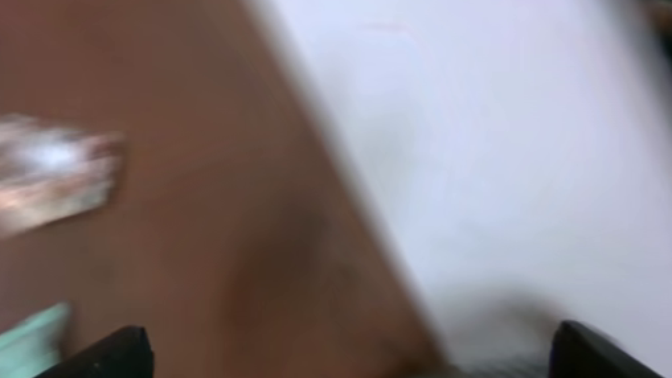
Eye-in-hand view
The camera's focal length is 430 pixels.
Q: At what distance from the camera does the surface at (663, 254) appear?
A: about 42 cm
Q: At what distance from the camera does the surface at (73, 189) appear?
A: about 39 cm
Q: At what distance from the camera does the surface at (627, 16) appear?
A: about 41 cm
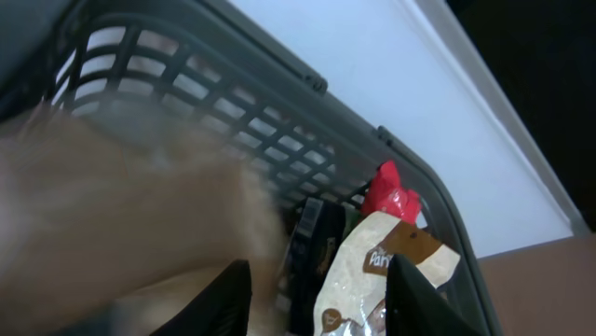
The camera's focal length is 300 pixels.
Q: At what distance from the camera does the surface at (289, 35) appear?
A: about 28 cm
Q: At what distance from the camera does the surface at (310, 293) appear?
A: about 33 cm
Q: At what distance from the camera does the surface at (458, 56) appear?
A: about 32 cm
